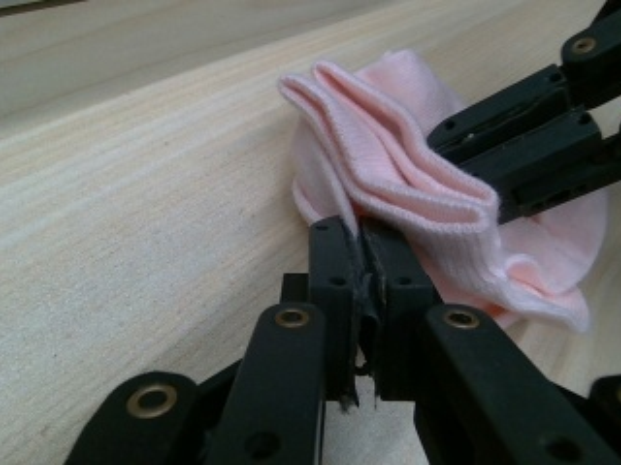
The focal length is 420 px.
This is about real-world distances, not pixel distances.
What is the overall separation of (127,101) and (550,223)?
130 millimetres

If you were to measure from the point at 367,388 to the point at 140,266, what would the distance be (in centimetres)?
6.1

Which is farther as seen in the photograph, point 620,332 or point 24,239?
point 620,332

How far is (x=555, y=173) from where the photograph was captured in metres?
0.093

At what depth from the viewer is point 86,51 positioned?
0.431ft

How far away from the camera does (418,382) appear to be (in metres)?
0.073

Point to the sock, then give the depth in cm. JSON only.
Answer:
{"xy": [408, 175], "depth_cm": 9.6}

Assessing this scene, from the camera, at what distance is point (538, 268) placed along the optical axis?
104 mm

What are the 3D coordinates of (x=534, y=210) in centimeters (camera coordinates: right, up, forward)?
(5.5, 0.5, 10.2)

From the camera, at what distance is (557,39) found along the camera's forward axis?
9.25 inches

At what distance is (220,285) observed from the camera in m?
0.106

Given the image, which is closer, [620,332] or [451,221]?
[451,221]

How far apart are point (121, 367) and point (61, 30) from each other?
109mm

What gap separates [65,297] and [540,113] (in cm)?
11.6

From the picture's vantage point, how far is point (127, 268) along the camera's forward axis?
0.101 metres

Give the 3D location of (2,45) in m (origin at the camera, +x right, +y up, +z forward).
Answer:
(-0.090, 0.055, 0.123)

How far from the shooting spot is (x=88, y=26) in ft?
0.448

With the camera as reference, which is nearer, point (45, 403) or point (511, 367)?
point (511, 367)
